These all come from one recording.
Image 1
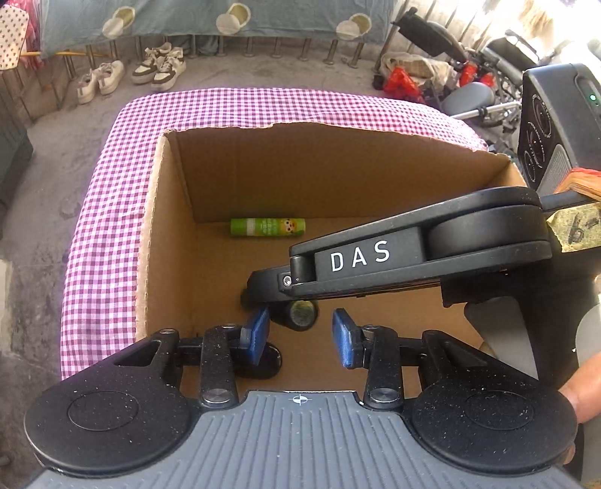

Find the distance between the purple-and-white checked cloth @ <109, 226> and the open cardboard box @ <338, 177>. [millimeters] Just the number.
209
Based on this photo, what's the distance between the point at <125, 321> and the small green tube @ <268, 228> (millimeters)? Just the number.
142
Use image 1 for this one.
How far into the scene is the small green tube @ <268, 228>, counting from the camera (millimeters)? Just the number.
230
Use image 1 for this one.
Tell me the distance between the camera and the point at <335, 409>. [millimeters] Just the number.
57
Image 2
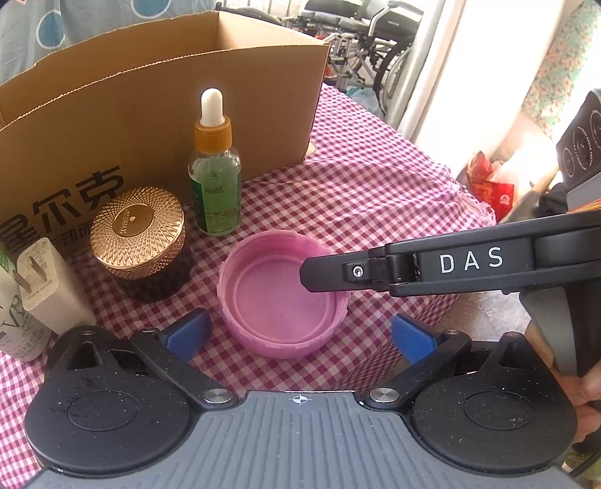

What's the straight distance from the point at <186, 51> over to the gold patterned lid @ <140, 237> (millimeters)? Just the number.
266
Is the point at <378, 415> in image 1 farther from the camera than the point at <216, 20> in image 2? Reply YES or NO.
NO
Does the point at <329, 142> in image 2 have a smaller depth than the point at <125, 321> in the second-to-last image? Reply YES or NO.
NO
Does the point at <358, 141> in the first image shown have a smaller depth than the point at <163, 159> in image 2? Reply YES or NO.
NO
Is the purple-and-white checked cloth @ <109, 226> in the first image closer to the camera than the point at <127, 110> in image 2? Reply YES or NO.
NO
